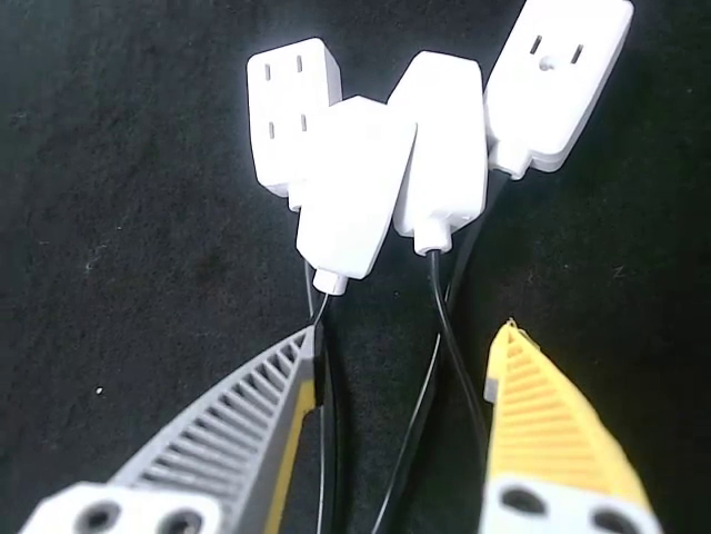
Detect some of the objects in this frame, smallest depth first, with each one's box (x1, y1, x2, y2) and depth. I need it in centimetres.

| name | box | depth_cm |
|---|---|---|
| white power strip | [388, 51, 488, 255] | 14.6 |
| white power strip | [297, 97, 417, 295] | 14.7 |
| white power strip | [484, 0, 633, 178] | 14.8 |
| white power strip | [247, 38, 341, 210] | 17.4 |

